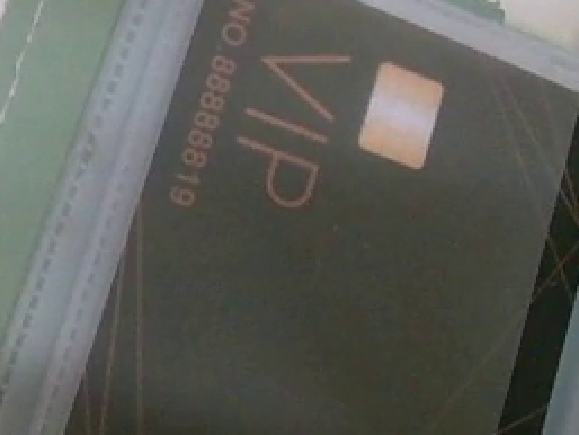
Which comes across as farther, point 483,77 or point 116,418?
point 483,77

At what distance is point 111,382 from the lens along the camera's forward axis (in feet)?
0.299

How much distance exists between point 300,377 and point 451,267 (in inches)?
0.89

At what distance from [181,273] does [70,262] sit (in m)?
0.012

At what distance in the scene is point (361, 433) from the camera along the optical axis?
0.326ft

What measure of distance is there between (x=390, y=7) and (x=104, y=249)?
4.5 centimetres

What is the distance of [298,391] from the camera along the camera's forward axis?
0.098 meters

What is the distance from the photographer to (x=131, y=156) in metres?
0.096

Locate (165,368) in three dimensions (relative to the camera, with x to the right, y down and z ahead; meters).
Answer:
(-0.013, 0.016, 0.093)

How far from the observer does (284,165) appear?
10.1cm

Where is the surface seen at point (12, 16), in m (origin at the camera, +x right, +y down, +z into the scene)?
(-0.030, -0.022, 0.094)

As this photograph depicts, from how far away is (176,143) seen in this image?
0.098 meters

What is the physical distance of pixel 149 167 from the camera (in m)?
0.096

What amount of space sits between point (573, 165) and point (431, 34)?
0.024 metres

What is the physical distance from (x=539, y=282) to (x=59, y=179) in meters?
0.058

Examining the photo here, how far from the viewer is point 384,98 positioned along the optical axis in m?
0.107

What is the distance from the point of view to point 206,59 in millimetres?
100

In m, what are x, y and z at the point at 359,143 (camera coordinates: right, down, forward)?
(0.008, -0.009, 0.105)

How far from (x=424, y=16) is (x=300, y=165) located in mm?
25
